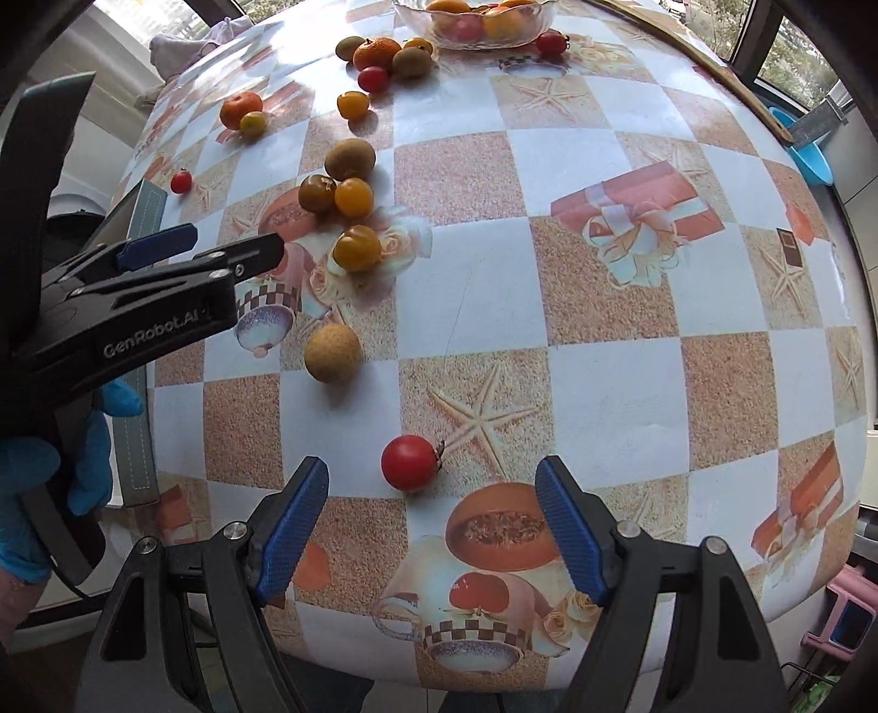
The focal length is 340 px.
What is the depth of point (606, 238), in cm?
13.5
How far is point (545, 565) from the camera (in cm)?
12.4
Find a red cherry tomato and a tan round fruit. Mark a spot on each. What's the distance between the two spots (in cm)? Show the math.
Red cherry tomato: at (410, 462), depth ≈ 12.5 cm
Tan round fruit: at (333, 352), depth ≈ 13.4 cm
Offset across the image ≈ 5.3 cm
Depth offset = 13.4 - 12.5 = 0.9 cm
Distance = sqrt(offset across the image^2 + depth offset^2) = sqrt(5.3^2 + 0.9^2) = 5.4 cm
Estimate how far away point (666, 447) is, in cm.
12.0
